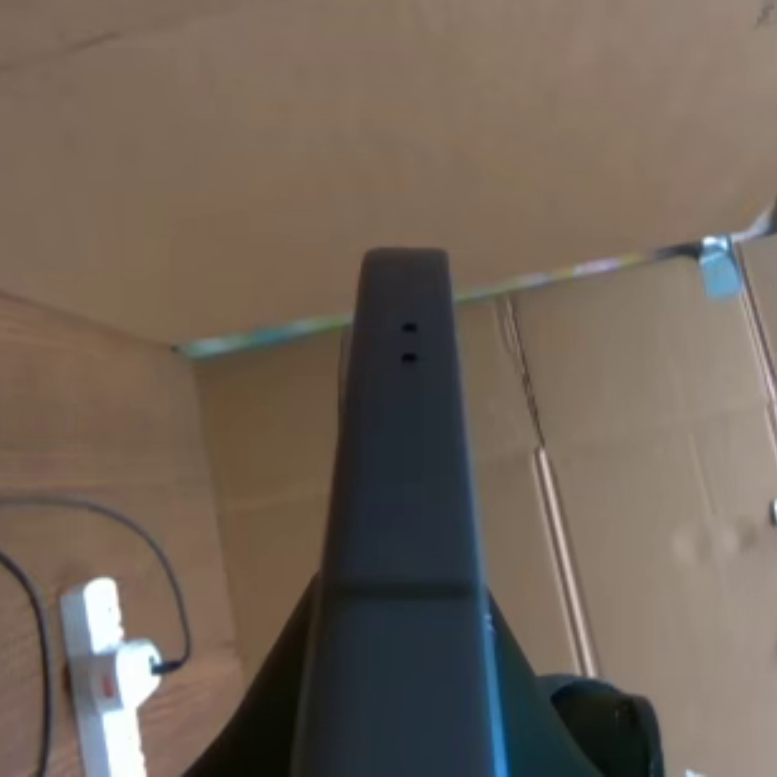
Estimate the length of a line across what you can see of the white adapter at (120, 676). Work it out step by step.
True size: about 6.8 cm
Edge pixels: (70, 684), (155, 672)
Size in pixels = sqrt((155 - 70)^2 + (684 - 672)^2) = 86 px
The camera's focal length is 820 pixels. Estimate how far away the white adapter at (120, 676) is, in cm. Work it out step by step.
Distance = focal length * true size / size in pixels = 820 * 6.8 / 86 = 64.8 cm
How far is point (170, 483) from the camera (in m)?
0.970
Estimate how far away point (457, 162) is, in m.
0.640
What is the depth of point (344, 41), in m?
0.441
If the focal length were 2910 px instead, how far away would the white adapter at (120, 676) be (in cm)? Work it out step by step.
Distance = focal length * true size / size in pixels = 2910 * 6.8 / 86 = 230.1 cm
